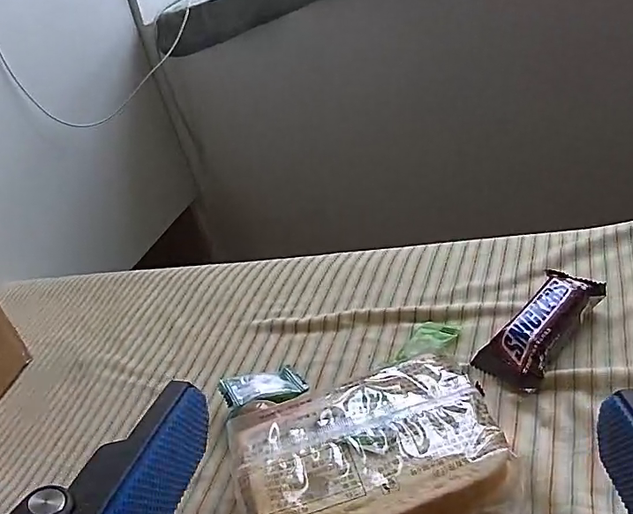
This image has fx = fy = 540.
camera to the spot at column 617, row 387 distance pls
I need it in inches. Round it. Around 9 in.
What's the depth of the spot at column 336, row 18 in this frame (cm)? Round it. Looks like 70 cm.
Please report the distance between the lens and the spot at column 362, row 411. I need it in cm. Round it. Looks like 23 cm.
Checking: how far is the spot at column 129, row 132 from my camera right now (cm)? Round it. About 81 cm from the camera.
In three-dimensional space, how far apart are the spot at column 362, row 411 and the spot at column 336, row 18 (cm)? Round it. Roughly 62 cm.
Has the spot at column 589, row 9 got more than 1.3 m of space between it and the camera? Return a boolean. False
